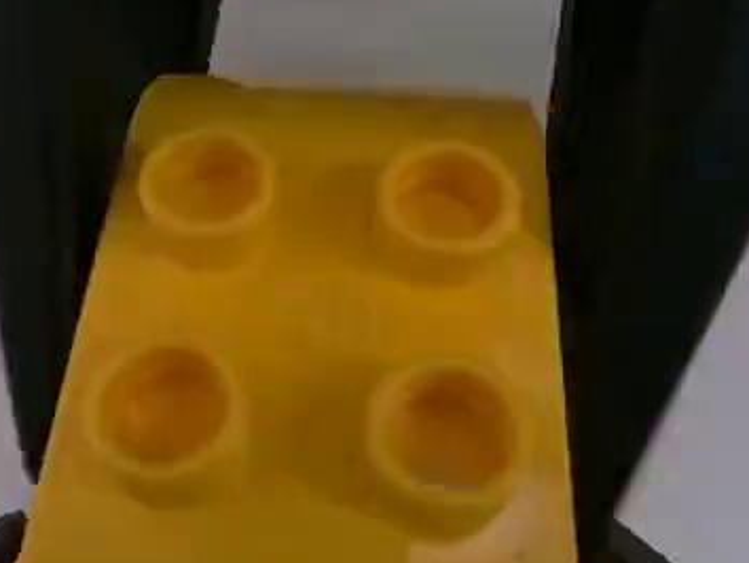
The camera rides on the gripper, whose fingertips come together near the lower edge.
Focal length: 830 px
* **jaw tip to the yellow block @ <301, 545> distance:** 4.8 centimeters
